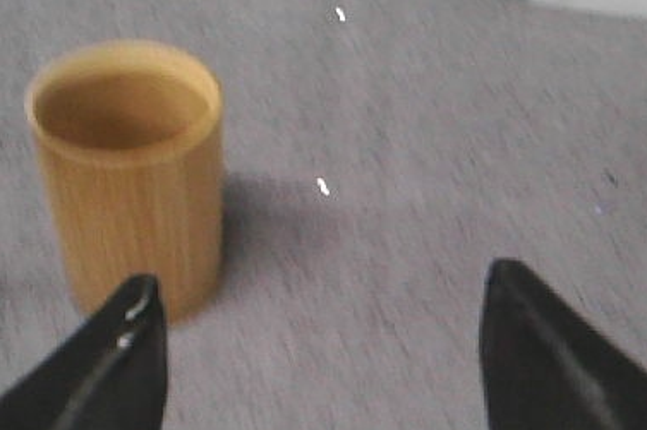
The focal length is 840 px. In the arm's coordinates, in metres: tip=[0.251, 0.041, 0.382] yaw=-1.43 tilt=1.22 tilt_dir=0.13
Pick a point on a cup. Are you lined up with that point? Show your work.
Cup: pixel (126, 112)
Where the gripper would land if lowered straight down: below the image
Offset right in the image ≈ -0.096 m
Offset up in the image ≈ 0.236 m
Image right, in the arm's axes = (cos(yaw), sin(yaw)) = (cos(-1.43), sin(-1.43)) = (0.140, -0.990)
Image up, in the arm's axes = (-sin(yaw), cos(yaw)) = (0.990, 0.140)
Move = offset right · image right + offset up · image up = -0.096 · (0.140, -0.990) + 0.236 · (0.990, 0.140) = (0.220, 0.128) m
Target = tip + move = (0.251, 0.041) + (0.220, 0.128) = (0.471, 0.169) m
Distance to move = √(0.220² + 0.128²) = 0.255 m
Lined up (within 0.02 m)? 0.255 ≥ 0.02, so no
